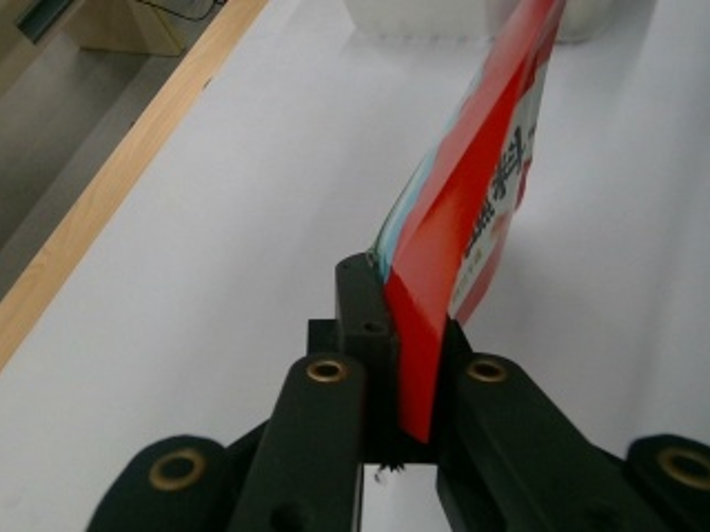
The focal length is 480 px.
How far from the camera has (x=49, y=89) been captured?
1738 mm

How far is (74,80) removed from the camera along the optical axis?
67.72 inches

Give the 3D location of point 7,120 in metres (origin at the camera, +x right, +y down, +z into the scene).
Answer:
(-1.296, -0.543, 1.710)

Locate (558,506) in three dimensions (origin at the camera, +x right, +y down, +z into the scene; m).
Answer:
(0.021, 0.025, 0.051)

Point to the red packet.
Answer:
(460, 209)

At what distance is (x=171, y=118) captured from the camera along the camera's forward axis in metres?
0.501

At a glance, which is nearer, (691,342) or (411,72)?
(691,342)

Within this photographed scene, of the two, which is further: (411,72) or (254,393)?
(411,72)

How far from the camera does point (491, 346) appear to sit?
0.284 m

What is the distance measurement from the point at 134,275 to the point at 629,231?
0.356m

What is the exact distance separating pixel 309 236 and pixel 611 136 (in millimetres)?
216

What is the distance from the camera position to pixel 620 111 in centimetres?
33.6

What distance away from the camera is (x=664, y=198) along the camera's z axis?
29.8cm

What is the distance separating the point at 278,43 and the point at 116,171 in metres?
0.213

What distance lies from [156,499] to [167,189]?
0.409 meters

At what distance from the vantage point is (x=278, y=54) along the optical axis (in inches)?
18.57

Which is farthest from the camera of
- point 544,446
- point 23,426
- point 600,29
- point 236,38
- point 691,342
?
point 236,38

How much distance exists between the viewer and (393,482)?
0.868 feet
